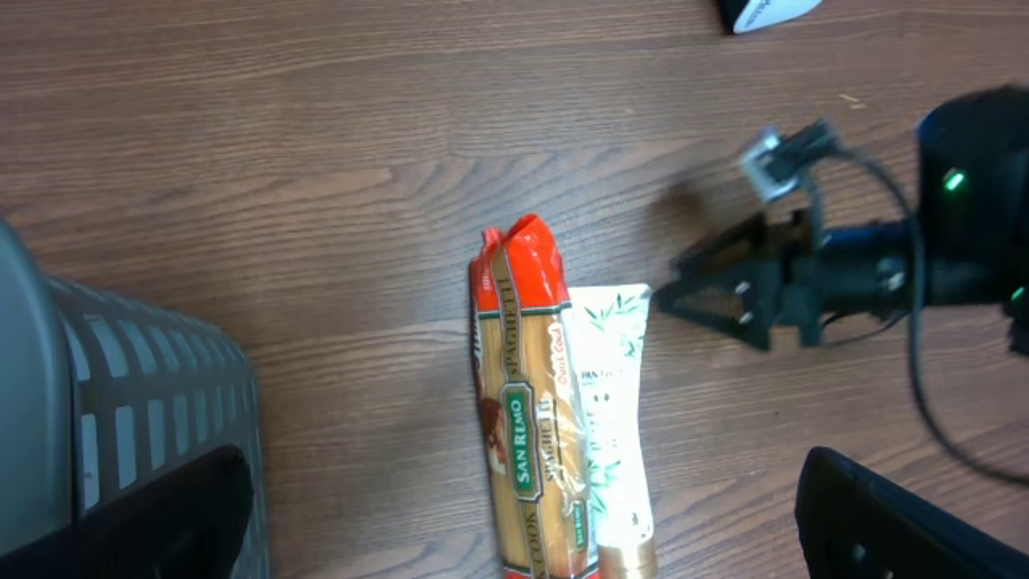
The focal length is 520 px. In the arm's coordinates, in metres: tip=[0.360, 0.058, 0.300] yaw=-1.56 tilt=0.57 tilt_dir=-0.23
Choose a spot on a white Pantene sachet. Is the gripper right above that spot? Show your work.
White Pantene sachet: at (608, 307)
Where the gripper would land: (455, 372)
Offset right in the image ≈ 0.112 m
Offset up in the image ≈ 0.049 m
Image right, in the arm's axes = (cos(yaw), sin(yaw)) = (cos(-1.56), sin(-1.56)) = (0.011, -1.000)
Image up, in the arm's axes = (-sin(yaw), cos(yaw)) = (1.000, 0.011)
Move = offset right · image right + offset up · image up = 0.112 · (0.011, -1.000) + 0.049 · (1.000, 0.011) = (0.050, -0.111) m
Goal = tip + move = (0.360, 0.058) + (0.050, -0.111) = (0.410, -0.053) m
Distance to move = √(0.050² + (-0.111)²) = 0.122 m
Lined up (within 0.02 m)? 0.122 ≥ 0.02, so no
